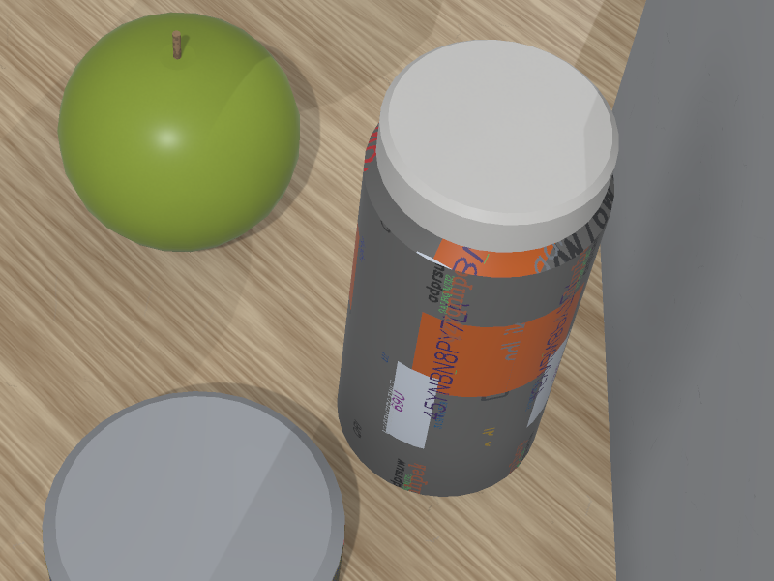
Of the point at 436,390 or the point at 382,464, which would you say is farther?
the point at 382,464

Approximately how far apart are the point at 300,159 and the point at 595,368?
0.130 metres

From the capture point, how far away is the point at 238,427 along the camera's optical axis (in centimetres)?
44.9

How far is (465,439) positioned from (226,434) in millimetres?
69

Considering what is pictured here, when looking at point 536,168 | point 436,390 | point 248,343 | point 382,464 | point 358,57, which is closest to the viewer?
point 536,168

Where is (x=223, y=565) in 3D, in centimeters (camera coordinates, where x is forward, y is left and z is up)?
(42.4, 4.5, -7.6)

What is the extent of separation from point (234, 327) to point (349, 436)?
2.37 inches

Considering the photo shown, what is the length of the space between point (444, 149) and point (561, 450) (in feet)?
0.507

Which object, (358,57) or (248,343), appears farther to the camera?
(358,57)

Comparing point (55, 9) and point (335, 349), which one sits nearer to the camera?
point (335, 349)

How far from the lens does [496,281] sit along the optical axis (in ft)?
1.240

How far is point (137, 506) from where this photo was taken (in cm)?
43.2

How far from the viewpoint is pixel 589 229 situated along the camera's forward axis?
1.262ft

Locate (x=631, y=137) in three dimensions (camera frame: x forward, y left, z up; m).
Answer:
(0.502, -0.080, 0.050)

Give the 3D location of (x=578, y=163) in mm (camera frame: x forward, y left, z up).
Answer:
(373, -46, 31)

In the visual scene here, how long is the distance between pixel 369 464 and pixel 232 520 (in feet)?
0.192

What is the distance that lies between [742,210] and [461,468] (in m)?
0.135

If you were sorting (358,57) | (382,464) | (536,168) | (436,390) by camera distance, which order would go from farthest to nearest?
(358,57) > (382,464) > (436,390) > (536,168)

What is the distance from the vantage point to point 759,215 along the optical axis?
1.141 ft

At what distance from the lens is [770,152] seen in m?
0.344

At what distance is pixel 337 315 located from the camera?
0.516 m

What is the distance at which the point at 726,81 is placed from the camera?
387 mm

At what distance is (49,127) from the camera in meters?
0.551
